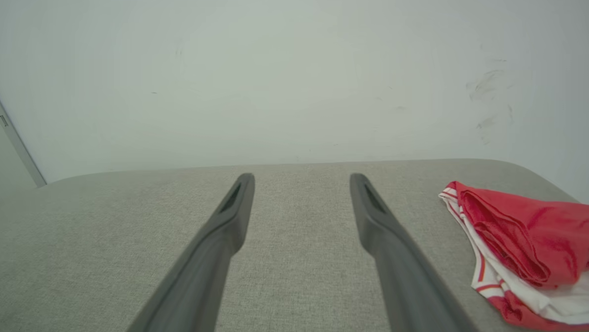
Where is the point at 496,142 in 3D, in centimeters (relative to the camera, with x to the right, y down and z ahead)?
(50.7, -5.8, 58.5)

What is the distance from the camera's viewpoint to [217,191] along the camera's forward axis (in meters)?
0.424

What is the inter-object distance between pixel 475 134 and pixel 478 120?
34mm

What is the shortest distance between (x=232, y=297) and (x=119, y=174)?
0.528 metres

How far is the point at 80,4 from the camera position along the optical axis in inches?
24.13

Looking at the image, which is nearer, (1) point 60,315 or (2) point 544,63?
(1) point 60,315

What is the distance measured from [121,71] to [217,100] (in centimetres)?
29.0

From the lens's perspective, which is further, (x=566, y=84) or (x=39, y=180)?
(x=39, y=180)

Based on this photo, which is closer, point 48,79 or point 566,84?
point 566,84

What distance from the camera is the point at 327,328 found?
20.0 cm

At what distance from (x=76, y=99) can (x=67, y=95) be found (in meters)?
0.037

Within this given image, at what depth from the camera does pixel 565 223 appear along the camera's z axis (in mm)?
237

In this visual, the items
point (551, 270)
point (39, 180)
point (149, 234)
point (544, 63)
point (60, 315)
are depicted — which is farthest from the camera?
point (39, 180)

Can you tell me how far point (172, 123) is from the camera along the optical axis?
708 millimetres

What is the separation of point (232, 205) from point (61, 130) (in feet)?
3.442

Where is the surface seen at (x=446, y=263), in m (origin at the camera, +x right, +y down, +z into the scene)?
(0.155, 0.100, 0.241)

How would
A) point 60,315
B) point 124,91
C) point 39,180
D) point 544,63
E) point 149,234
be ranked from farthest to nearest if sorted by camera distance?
point 39,180 > point 124,91 > point 544,63 > point 149,234 > point 60,315

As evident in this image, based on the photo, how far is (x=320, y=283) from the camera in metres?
0.235

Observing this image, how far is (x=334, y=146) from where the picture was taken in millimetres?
657

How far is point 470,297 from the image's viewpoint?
0.208 m

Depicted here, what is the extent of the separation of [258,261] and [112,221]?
0.264m

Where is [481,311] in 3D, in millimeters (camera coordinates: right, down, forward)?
(160, 125, 197)

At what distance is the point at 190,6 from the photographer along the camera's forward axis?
57.5cm
